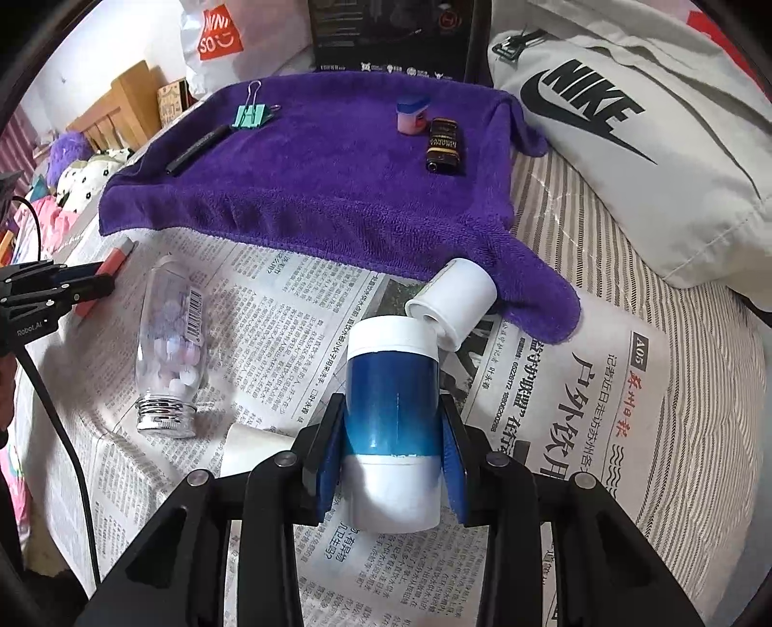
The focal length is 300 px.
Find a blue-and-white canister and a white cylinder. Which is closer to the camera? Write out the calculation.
Blue-and-white canister: at (392, 445), depth ≈ 8.9 cm
White cylinder: at (451, 303), depth ≈ 11.6 cm
Depths: 8.9 < 11.6
Answer: blue-and-white canister
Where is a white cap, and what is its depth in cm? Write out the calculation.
Position in the image: (400, 333)
Endpoints: (349, 336), (436, 339)
Size in pixels = √((436 - 349)² + (339 - 336)²) = 87 px
Actual size ≈ 3.2 cm
Distance = focal length × actual size / size in pixels = 300 × 3.2 / 87 = 11.0 cm
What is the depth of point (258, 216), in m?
0.14
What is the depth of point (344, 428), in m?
0.10
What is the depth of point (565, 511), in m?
0.06
